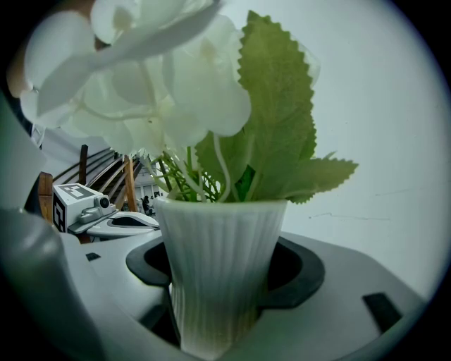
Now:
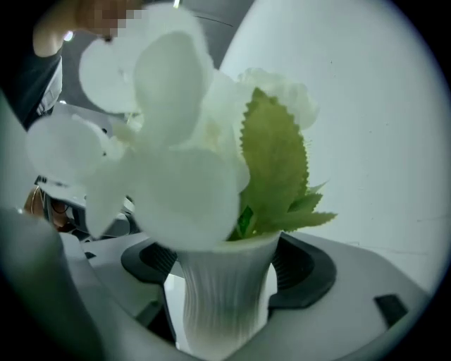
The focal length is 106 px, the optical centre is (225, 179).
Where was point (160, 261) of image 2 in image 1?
on the gripper
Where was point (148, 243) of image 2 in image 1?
on the gripper
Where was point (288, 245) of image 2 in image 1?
on the gripper
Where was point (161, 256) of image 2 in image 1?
on the gripper
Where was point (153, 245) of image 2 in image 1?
on the gripper
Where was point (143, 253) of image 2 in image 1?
on the gripper
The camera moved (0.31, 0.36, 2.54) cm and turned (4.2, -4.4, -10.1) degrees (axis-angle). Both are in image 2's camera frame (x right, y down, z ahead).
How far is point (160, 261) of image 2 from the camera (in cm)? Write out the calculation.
Same point in image 1: it moves with the camera, so can't triangulate
Depth by eye: about 5.3 cm
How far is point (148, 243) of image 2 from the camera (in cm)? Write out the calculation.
Same point in image 1: it moves with the camera, so can't triangulate
Depth by eye: about 4.9 cm
